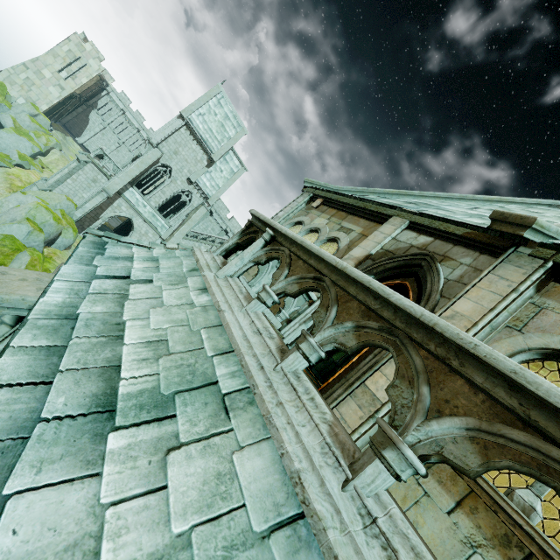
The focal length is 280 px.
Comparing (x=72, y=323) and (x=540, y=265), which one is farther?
(x=540, y=265)

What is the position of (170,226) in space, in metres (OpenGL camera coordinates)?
(-12.45, 6.10, -31.75)

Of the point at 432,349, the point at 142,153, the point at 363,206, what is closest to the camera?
the point at 432,349

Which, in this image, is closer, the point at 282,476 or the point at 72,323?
the point at 282,476

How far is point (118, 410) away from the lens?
6.00 feet

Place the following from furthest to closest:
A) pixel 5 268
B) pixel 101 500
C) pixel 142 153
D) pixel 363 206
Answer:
pixel 142 153 → pixel 363 206 → pixel 5 268 → pixel 101 500

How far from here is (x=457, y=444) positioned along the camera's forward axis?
1.45 meters

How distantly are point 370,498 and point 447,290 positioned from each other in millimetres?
3981

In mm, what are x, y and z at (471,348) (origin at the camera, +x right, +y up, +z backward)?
(1090, -391, -1596)

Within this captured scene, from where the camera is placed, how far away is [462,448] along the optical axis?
56.4 inches

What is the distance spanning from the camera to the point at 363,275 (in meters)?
2.44

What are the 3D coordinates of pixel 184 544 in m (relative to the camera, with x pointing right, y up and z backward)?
(-0.43, -1.18, -1.25)

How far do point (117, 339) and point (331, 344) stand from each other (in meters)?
1.89

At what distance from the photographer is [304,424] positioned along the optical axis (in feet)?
6.18

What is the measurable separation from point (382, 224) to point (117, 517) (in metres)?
6.93

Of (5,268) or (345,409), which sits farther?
(345,409)

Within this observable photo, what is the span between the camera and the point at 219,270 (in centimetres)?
397

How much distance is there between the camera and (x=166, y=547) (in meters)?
1.23

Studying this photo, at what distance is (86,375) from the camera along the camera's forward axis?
2.06 metres

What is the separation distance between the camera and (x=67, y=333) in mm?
2457

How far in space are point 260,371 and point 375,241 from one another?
4.86 meters

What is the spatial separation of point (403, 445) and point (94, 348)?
93.7 inches

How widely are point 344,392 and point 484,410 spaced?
2.93 meters
